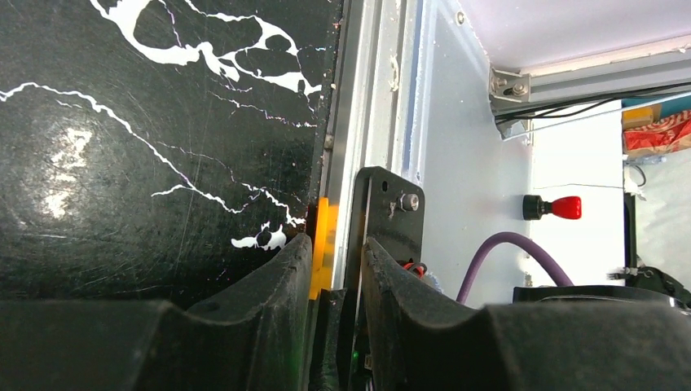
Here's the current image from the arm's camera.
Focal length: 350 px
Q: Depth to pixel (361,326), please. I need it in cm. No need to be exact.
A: around 18 cm
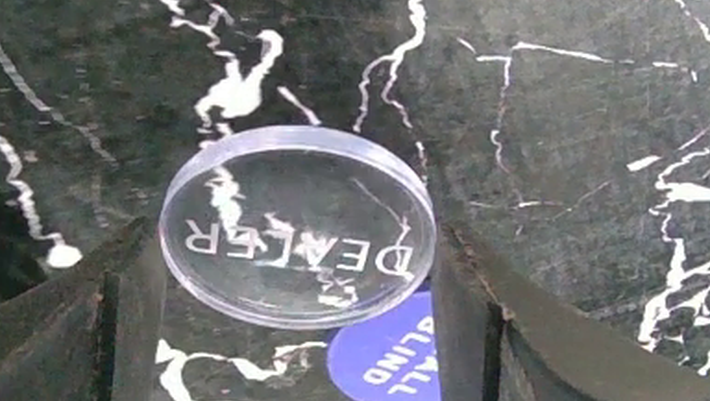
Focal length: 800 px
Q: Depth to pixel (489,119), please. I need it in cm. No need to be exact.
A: around 16 cm
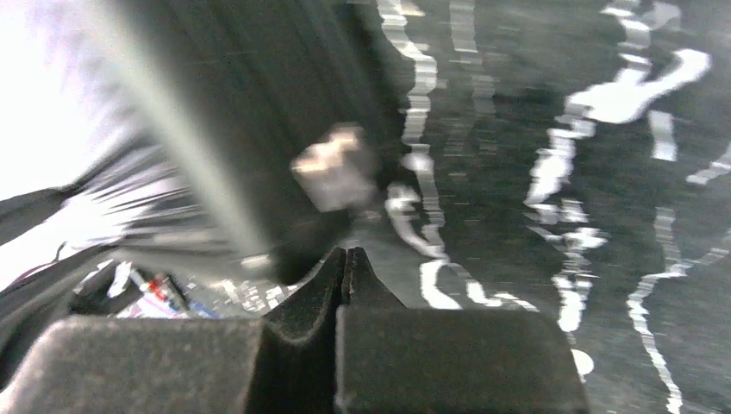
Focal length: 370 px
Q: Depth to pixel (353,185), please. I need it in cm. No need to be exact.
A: around 9 cm
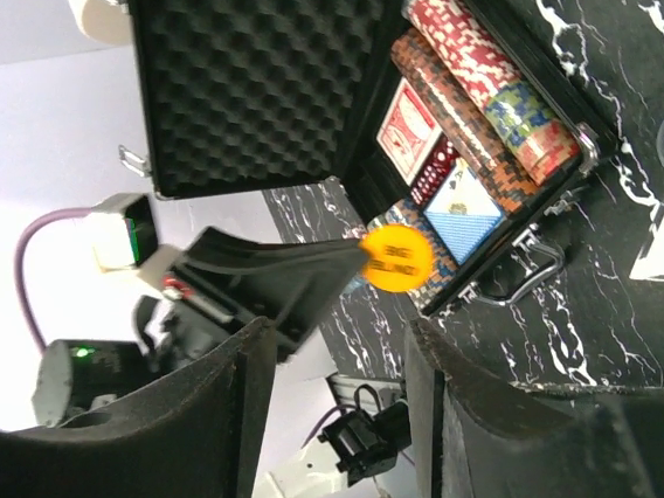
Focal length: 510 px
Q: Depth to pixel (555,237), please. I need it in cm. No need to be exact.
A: around 40 cm
